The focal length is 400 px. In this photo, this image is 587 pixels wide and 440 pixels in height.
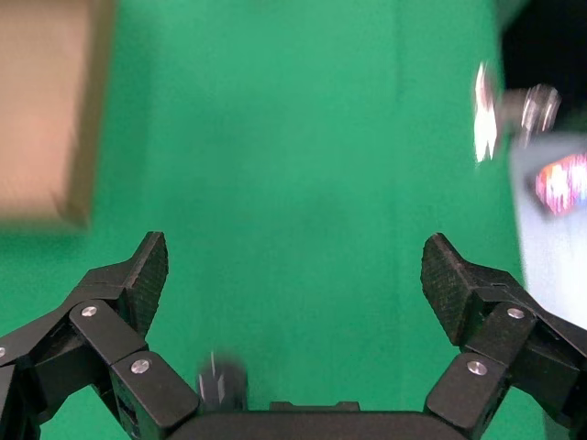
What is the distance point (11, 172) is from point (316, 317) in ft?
0.926

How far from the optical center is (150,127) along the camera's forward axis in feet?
1.131

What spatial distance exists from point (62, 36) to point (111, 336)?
370 mm

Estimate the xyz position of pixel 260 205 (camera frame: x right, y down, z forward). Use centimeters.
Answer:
(-2.9, -1.2, 33.3)

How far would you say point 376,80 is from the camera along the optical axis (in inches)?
14.67

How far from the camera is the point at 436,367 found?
1.022 feet

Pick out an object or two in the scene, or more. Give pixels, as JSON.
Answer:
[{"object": "power cord", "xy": [222, 383]}]

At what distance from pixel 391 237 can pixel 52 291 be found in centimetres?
27.5

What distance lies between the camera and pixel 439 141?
36.2 cm

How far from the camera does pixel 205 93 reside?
14.07 inches

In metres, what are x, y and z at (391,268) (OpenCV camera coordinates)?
(0.079, 0.039, 0.329)

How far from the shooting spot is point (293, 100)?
361 mm

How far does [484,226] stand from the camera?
345mm

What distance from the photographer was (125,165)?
0.333 m

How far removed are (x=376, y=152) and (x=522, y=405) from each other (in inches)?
9.01
